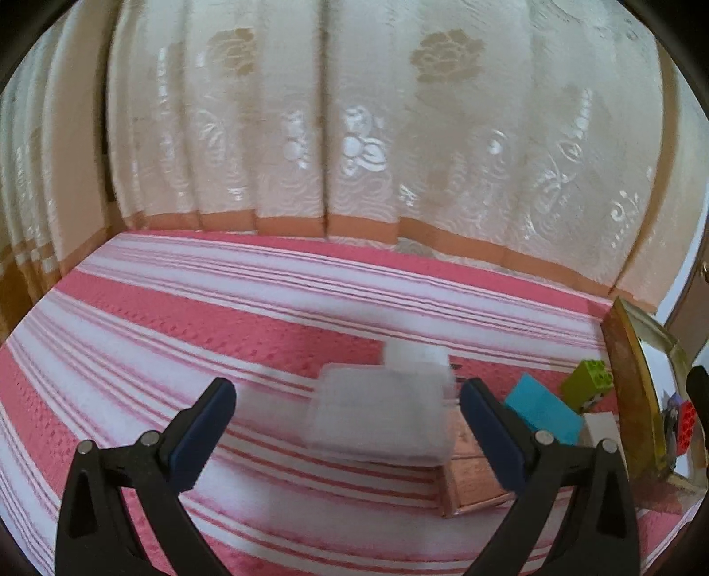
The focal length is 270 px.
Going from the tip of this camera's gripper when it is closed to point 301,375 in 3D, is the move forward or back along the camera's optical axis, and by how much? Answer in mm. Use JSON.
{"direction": "forward", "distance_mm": 51}

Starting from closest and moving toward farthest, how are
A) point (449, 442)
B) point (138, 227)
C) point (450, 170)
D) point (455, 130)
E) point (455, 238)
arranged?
1. point (449, 442)
2. point (455, 130)
3. point (450, 170)
4. point (455, 238)
5. point (138, 227)

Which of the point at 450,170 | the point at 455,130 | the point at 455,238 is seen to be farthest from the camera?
the point at 455,238

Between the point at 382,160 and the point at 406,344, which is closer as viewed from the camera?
the point at 406,344

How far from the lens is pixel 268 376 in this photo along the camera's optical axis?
177 millimetres

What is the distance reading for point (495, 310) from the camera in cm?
26.4

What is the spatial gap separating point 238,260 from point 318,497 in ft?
0.856

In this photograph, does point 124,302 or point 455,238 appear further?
point 455,238

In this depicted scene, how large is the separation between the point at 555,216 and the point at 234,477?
0.438 metres

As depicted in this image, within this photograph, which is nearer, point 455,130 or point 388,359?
point 388,359

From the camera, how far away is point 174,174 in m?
0.296

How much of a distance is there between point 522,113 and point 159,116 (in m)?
0.453

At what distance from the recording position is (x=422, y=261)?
0.332 metres

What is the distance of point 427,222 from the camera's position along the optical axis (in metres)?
0.333

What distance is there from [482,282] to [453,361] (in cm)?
15.1

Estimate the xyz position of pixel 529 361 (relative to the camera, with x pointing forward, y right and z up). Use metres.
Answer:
(0.207, 0.171, -0.054)

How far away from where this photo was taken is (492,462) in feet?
0.232

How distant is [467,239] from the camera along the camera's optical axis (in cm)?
32.3

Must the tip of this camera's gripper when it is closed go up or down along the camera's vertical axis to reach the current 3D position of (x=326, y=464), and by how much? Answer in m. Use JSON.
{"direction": "down", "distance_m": 0.056}

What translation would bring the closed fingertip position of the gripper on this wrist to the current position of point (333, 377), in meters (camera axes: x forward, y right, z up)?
(0.019, -0.007, -0.008)

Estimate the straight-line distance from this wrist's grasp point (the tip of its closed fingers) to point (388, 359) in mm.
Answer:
51

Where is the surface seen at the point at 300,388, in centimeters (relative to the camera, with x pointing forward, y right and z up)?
(17.3, -3.1, -5.7)

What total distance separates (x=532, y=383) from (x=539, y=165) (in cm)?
27.6

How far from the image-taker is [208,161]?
11.42 inches

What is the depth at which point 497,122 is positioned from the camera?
215mm

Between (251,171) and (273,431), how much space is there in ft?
0.971

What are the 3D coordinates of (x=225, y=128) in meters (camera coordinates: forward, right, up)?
(0.262, -0.151, 0.218)
